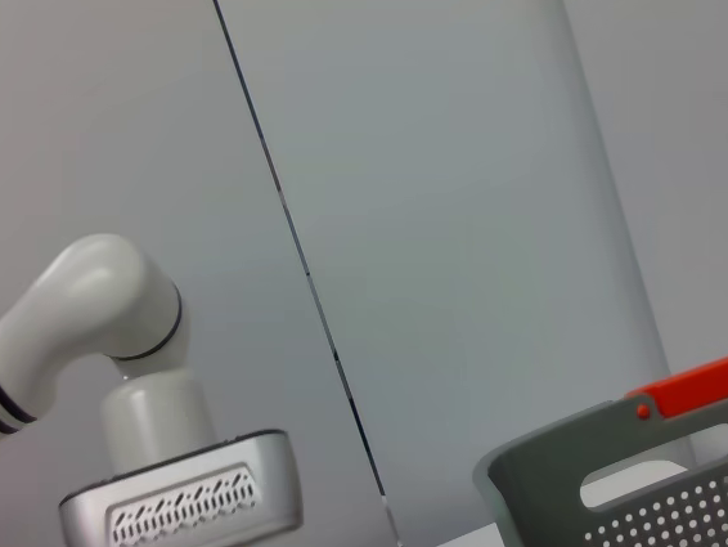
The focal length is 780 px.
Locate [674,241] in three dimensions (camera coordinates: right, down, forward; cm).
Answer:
(30.2, -3.1, 76.0)

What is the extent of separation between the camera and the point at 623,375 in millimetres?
864

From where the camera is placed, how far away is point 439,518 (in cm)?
85.5

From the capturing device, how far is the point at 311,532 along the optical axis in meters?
0.83

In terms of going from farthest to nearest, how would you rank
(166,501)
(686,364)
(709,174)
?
(686,364) → (709,174) → (166,501)

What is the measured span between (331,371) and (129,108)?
0.33 m

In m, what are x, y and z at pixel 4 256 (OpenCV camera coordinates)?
(-0.344, -0.016, 0.758)

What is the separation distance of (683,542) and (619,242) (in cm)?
39.7

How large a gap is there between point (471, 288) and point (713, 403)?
350 mm

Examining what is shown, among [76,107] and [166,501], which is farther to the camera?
[76,107]

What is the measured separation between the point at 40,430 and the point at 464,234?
1.537 ft

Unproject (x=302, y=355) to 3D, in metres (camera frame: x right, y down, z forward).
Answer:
(-0.064, 0.086, 0.813)

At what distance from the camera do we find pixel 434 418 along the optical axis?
0.84 meters

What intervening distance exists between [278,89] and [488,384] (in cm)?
38.2

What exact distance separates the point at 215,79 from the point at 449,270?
1.009 ft

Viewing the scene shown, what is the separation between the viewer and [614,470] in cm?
85.7

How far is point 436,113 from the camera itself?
80.3cm

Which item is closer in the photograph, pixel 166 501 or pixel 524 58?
pixel 166 501

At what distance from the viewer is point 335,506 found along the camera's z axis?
83.2cm

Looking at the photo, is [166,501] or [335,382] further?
[335,382]

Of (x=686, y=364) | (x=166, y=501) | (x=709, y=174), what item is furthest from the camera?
(x=686, y=364)

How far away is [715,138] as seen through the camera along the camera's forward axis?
67.9 cm

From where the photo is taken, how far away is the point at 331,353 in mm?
818
